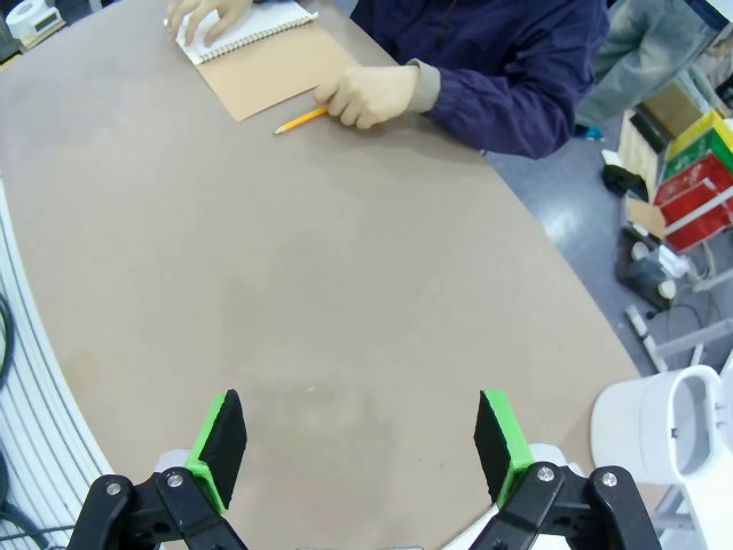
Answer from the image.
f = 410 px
1. quick q: pixel (302, 112) under 70 centimetres from the cam? Return a boolean.
True
2. Would pixel (337, 480) be farther from the viewpoint than pixel (223, 67)? Return a boolean.
False
3. Farther one, pixel (294, 468) or pixel (442, 347)?
Pixel (442, 347).
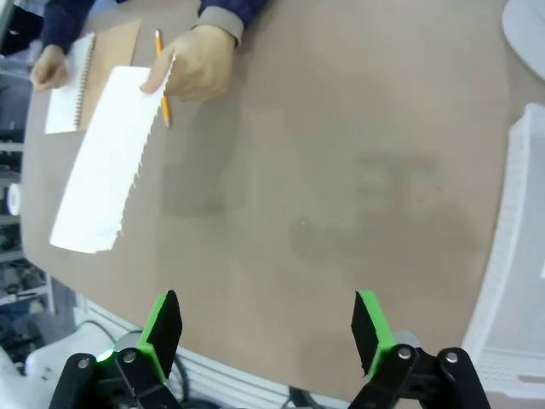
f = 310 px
4. quick q: pixel (40, 292) under 300 centimetres from the cam? Return a boolean.
True
5. Would pixel (258, 93) be farther from the viewpoint than pixel (20, 315)? Return a boolean.
False
6. Farther one, pixel (184, 107) or pixel (480, 66)?
Pixel (184, 107).
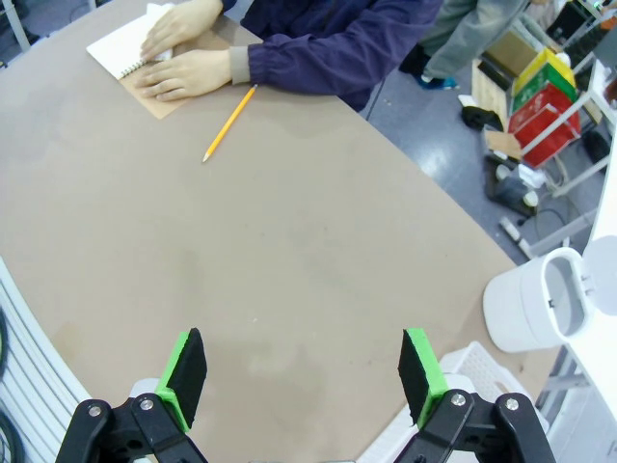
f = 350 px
7. quick q: pixel (512, 92) under 350 centimetres from the cam? Return a boolean.
True
8. Would pixel (410, 109) be farther from the viewpoint than pixel (367, 20)? Return a boolean.
True
9. Farther one, pixel (575, 45) or pixel (21, 379)?
Pixel (575, 45).
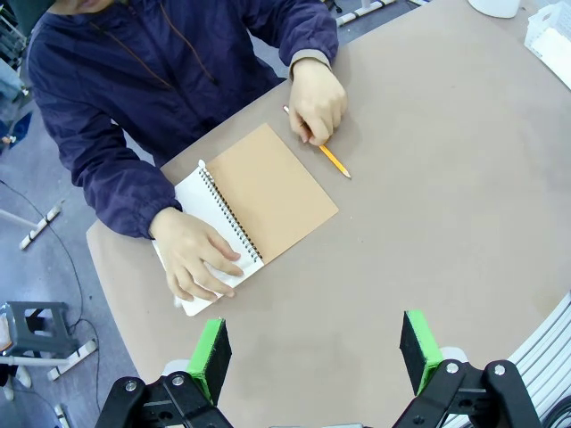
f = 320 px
10. quick q: pixel (467, 101) under 25 centimetres from the cam? Return a boolean.
False
11. Would pixel (487, 356) be farther from the viewpoint than pixel (146, 66)? Return a boolean.
False
12. Farther one, pixel (382, 409) or pixel (204, 118)?
Pixel (204, 118).
